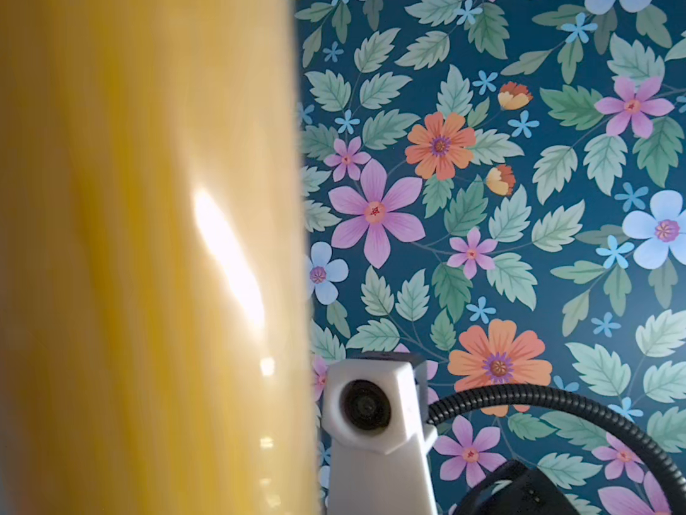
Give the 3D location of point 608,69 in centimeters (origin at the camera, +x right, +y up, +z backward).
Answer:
(31.3, 21.0, -64.0)

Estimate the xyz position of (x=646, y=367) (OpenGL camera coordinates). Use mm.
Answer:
(356, -130, -599)

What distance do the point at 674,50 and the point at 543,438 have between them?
0.46 m

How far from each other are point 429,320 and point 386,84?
320mm

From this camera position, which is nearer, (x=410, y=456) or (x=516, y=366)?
(x=410, y=456)

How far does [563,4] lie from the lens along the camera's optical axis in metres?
0.65

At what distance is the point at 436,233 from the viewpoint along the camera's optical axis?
0.64 meters

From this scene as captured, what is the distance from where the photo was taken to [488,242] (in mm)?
629

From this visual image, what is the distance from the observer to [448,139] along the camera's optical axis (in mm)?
647

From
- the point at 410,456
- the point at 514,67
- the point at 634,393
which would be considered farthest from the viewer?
the point at 514,67

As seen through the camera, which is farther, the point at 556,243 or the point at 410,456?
the point at 556,243

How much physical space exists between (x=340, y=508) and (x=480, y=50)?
0.62 meters

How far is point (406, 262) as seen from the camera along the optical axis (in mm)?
637

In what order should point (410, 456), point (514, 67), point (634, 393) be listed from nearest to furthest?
point (410, 456) → point (634, 393) → point (514, 67)

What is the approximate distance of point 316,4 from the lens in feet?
2.25

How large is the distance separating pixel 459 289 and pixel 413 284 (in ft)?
0.19

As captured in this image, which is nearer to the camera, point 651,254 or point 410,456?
point 410,456

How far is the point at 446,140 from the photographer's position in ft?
2.12

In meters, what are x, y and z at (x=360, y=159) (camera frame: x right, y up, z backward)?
(0.018, 0.129, -0.655)

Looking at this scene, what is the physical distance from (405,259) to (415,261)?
0.043ft

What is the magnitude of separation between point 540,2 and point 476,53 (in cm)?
8.9

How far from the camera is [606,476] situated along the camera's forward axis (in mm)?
589

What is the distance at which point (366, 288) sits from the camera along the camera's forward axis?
0.64 metres
